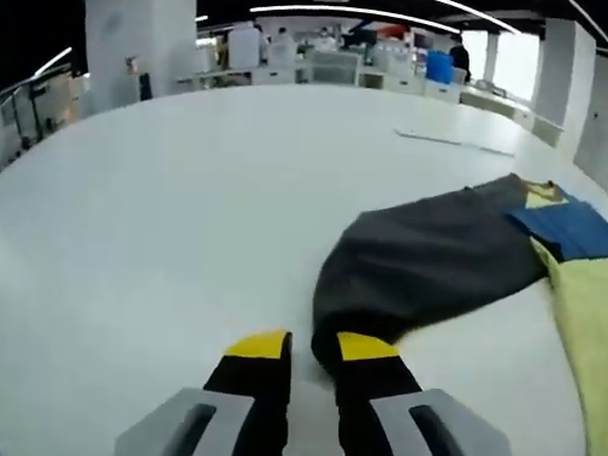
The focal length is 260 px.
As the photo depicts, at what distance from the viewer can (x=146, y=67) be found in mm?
1742

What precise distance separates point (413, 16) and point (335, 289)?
7.264 m

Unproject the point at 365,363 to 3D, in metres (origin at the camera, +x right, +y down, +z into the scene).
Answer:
(0.022, 0.050, 0.082)

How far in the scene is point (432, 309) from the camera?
0.459 feet

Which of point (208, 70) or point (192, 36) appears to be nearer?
point (208, 70)

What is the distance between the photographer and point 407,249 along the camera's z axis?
0.172 metres

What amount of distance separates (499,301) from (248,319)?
0.180m

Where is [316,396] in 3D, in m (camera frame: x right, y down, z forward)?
(0.006, 0.086, 0.110)

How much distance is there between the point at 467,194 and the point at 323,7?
22.652ft

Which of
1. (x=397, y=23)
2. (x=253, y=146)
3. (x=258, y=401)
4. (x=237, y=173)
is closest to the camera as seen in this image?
(x=258, y=401)

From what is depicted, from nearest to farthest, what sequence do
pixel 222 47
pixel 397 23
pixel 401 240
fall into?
pixel 401 240, pixel 222 47, pixel 397 23

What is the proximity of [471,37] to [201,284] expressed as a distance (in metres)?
7.199

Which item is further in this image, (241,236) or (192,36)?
(192,36)

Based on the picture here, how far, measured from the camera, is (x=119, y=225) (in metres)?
0.216

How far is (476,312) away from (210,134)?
0.464m

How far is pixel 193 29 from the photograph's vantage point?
7.084 ft

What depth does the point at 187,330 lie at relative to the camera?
0.449 ft

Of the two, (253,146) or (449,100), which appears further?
(449,100)

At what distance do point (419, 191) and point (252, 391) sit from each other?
260 millimetres

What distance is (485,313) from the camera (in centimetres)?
14.0

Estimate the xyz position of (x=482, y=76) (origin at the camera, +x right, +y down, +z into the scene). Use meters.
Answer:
(4.072, -3.476, 4.015)

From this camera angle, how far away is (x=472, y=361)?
115mm

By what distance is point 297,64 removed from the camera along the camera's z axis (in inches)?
76.11
